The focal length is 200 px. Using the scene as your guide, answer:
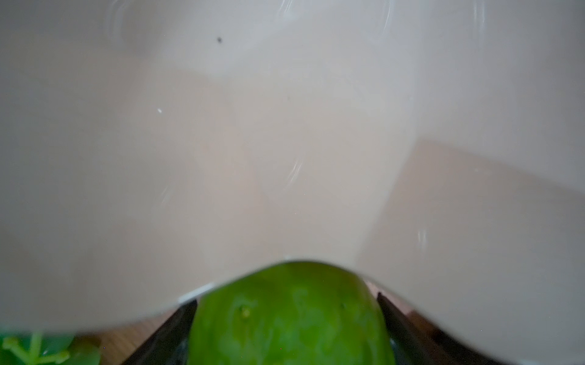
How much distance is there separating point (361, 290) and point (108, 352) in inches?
5.68

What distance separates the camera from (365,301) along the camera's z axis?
67mm

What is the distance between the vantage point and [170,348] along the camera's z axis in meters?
0.071

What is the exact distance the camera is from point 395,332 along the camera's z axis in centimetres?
7.4

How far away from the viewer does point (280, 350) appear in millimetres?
56

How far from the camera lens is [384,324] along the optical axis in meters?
0.080

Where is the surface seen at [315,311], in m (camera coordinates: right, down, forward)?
(0.008, 0.034, 0.060)

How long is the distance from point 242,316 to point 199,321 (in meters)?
0.017

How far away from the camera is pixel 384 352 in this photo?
66 millimetres

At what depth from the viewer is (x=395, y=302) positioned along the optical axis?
0.128 metres

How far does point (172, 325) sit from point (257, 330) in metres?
0.039

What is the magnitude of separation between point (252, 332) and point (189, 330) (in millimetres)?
39

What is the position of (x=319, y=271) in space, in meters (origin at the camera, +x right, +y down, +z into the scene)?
(0.010, 0.025, 0.067)

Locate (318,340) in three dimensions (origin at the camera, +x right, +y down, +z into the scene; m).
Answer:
(0.009, 0.040, 0.058)

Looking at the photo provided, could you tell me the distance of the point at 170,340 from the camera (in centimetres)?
7.1

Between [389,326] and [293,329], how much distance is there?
0.148ft

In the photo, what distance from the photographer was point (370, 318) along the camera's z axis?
2.58 inches
